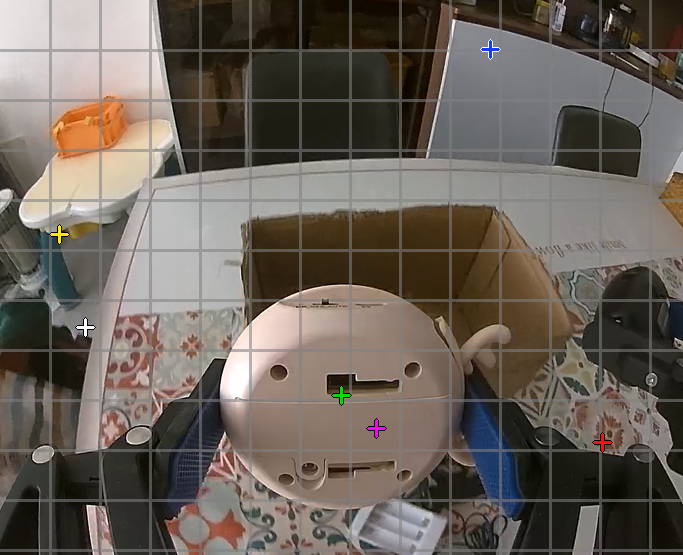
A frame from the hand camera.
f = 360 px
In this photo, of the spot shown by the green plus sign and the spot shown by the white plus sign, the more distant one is the spot shown by the white plus sign.
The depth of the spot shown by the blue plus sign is 33.8 inches.
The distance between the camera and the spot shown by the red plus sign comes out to 12.1 inches.
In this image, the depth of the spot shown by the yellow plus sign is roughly 40.4 inches.
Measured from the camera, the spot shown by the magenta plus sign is 3.4 inches away.
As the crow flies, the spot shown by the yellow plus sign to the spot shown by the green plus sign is 55.4 inches.
